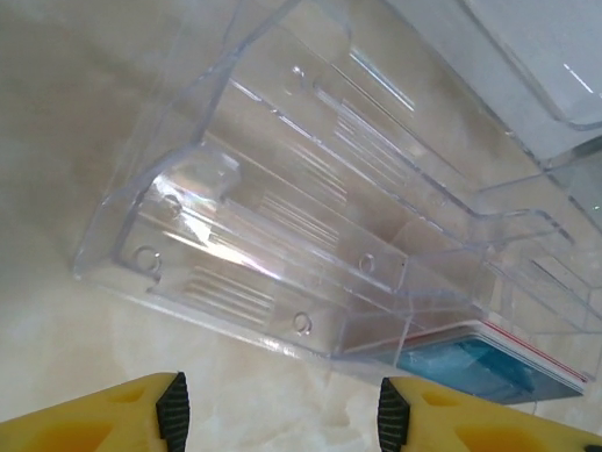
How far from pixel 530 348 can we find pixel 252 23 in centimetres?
15.1

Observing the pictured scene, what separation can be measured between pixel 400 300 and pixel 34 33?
0.16m

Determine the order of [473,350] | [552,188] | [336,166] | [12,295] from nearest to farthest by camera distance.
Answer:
[12,295] → [473,350] → [336,166] → [552,188]

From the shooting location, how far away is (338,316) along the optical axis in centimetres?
17.8

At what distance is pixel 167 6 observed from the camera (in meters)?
0.14

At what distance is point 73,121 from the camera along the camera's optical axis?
0.12 m

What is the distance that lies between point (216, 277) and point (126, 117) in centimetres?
5.6

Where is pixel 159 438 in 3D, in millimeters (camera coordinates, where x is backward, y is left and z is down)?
(-74, 23, 35)

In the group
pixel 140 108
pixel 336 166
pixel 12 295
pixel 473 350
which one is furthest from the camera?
pixel 336 166

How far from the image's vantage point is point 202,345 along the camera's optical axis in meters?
0.14

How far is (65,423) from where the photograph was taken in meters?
0.07

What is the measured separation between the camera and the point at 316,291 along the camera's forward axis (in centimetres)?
17.2

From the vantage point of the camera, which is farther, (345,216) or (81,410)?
(345,216)

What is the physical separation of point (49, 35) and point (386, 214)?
13.8 cm

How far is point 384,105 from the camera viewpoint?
0.20m

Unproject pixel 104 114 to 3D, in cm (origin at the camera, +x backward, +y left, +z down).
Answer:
(-12.7, 5.6, -3.2)

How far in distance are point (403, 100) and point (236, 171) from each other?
0.310 feet

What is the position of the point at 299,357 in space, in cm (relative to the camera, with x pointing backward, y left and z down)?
(-16.6, 0.1, 4.8)

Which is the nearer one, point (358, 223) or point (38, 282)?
point (38, 282)

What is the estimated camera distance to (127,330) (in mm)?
129

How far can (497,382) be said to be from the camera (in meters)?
0.18

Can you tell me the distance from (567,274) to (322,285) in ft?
0.68
